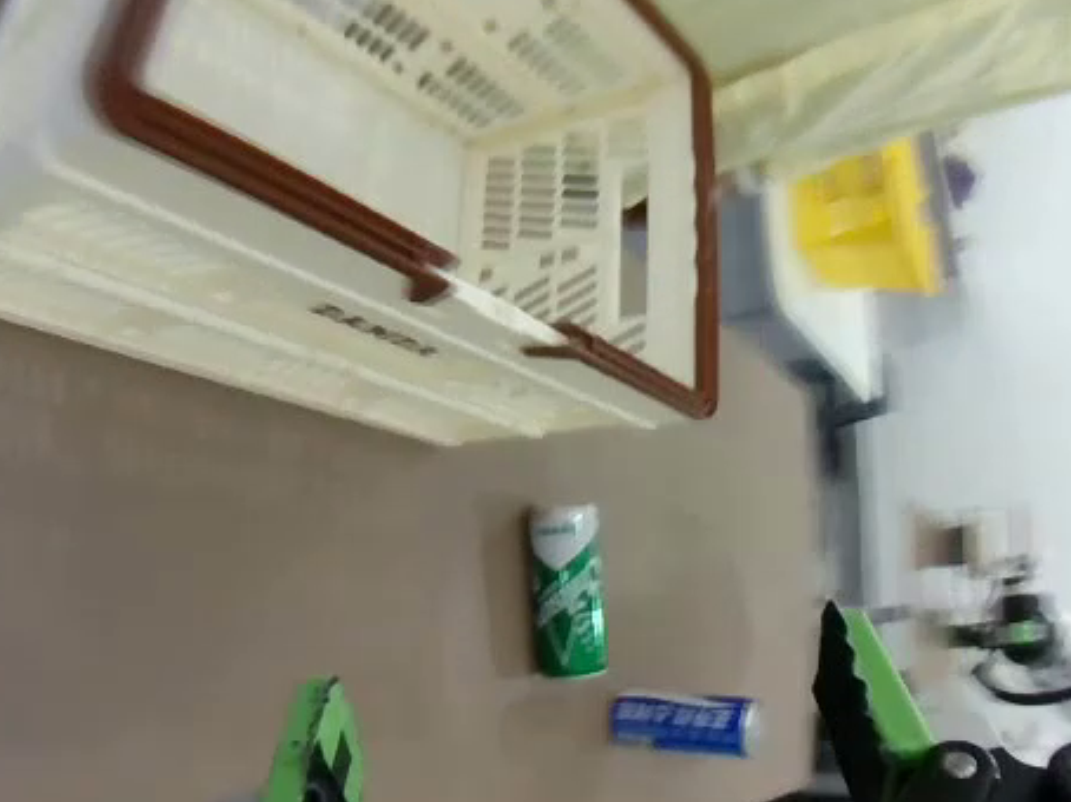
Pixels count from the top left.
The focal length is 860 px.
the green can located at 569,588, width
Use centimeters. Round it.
6 cm
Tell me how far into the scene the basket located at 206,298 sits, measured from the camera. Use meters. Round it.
0.32 m
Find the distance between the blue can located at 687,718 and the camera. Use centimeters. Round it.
70 cm
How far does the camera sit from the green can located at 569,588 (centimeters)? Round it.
64 cm
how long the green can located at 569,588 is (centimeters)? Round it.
13 cm
